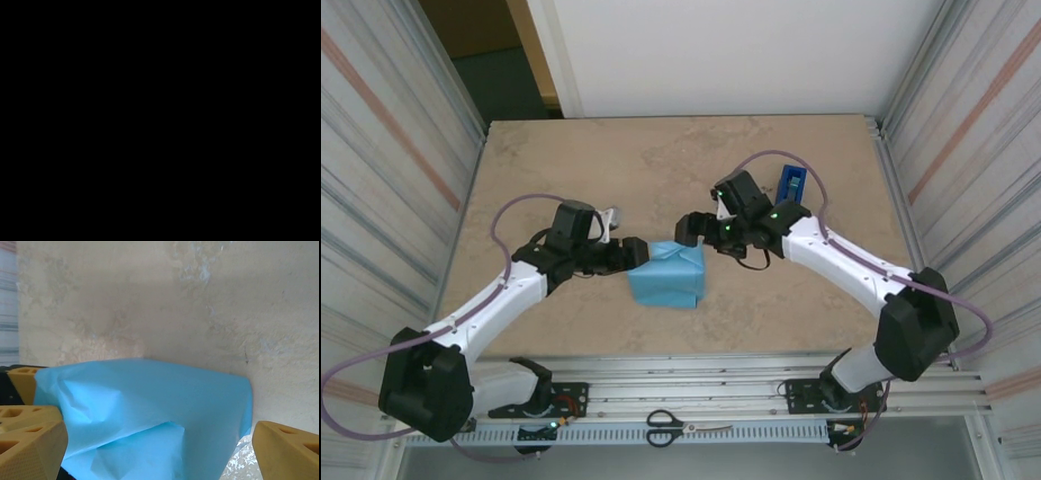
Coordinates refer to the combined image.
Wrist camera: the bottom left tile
Prompt: Measure the gap from the fingertips to the gift box located at 154,402. Use m. Digits only.
Response: 0.027

